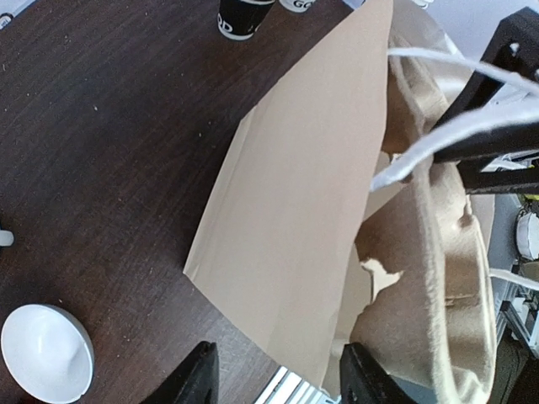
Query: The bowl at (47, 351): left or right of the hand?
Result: left
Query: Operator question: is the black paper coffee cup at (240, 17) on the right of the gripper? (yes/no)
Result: no
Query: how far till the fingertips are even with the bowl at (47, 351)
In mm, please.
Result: 79
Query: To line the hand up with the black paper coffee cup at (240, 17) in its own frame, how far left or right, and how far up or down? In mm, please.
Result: left by 56 and up by 197
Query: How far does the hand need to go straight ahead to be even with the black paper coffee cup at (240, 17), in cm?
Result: 35.1
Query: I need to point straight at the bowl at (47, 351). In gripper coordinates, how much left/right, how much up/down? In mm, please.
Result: left by 281 and down by 167
